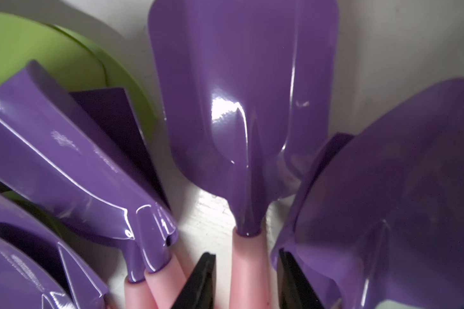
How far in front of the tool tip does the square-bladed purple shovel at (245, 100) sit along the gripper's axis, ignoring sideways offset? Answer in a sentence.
Depth-wise, along the approach, the square-bladed purple shovel at (245, 100) lies in front of the fingers by 1.9 cm.
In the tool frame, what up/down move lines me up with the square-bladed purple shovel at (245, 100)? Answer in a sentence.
The gripper's vertical error to the square-bladed purple shovel at (245, 100), expressed in its own frame, is 6.4 cm up.
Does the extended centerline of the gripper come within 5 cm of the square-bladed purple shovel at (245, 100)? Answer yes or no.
No
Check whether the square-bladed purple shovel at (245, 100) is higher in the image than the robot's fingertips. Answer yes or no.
Yes.
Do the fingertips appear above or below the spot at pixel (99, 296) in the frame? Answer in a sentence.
In the frame, the fingertips are above the spot at pixel (99, 296).
